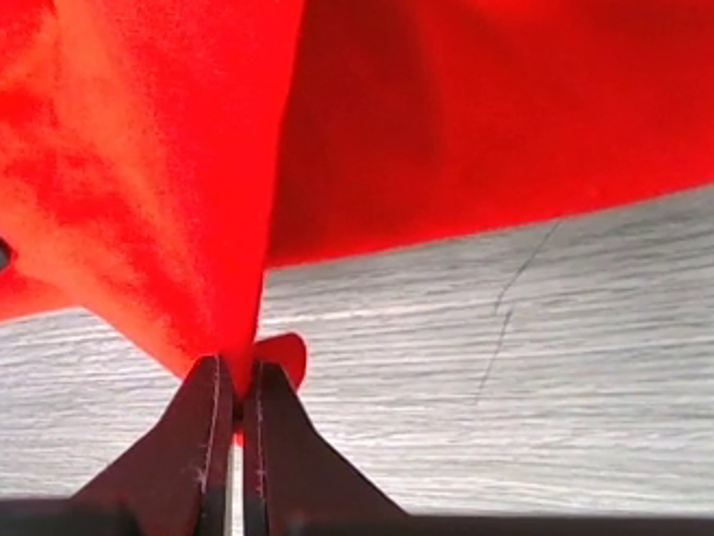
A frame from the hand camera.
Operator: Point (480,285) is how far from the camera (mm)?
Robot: ~171 millimeters
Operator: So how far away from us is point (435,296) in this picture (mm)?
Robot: ~177 millimeters
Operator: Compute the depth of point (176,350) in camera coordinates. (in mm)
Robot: ~169 millimeters
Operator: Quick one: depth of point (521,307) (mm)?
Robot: ~168 millimeters
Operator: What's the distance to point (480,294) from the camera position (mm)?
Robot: ~172 millimeters
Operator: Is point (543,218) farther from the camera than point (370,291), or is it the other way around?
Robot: point (370,291)
